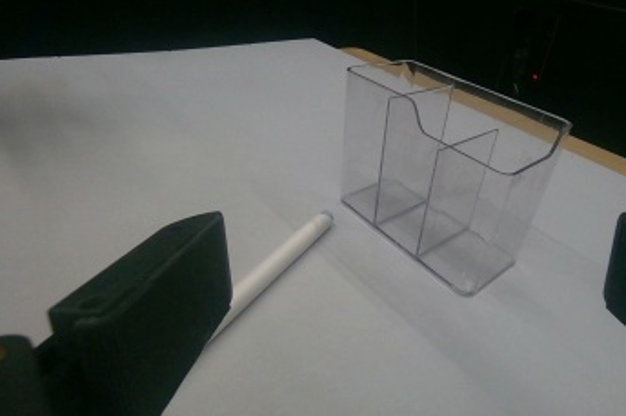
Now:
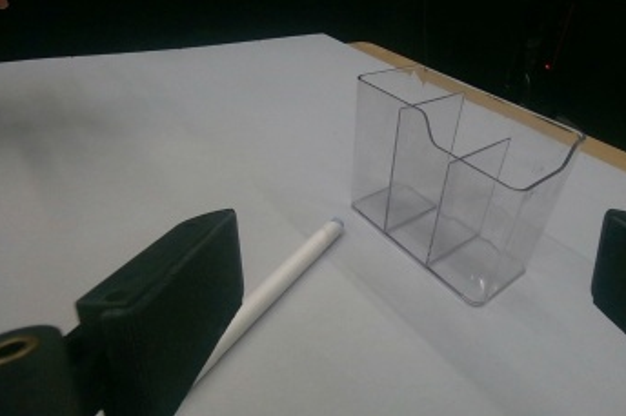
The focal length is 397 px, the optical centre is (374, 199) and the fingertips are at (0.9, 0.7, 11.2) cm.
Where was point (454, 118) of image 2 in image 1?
[443, 110]
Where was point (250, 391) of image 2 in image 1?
[237, 377]
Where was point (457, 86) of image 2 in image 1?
[447, 79]
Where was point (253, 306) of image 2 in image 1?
[243, 292]
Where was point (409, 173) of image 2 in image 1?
[398, 169]
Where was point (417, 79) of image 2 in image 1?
[407, 70]
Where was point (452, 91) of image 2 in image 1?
[442, 83]
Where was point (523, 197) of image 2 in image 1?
[511, 181]
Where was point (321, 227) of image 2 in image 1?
[310, 220]
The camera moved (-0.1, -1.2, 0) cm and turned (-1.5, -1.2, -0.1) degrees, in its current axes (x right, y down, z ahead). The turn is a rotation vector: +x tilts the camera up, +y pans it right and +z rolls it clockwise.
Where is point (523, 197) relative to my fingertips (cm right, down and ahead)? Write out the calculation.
Same point in image 1: (511, 181)
Lens distortion: small
Without the rotation = (511, 181) rotated by (1.5, 1.2, 0.1) degrees = (521, 171)
Disparity in y = 171 - 197 = -26 px
Pixels from centre = 171 - 199 = -28 px
Depth = (focal length · move down - pixels from centre · move ahead) / disparity = (397 · (-1.2) - (-28) · 0) / (-26) = (-476.4 - 0) / (-26) = -476.4 / (-26) = 18.3 cm
Right of the camera = (x - centre x) · depth / focal length = (523 - 374) · 18.3 / 397 = 6.9 cm
Down from the camera = (y - centre y) · depth / focal length = (197 - 199) · 18.3 / 397 = -0.1 cm
From the fingertips = (right, down, depth) - fingertips = (6.9, -0.1, 18.3) - (0.9, 0.7, 11.2) = (6.0, -0.8, 7.1) cm
Between the fingers? no
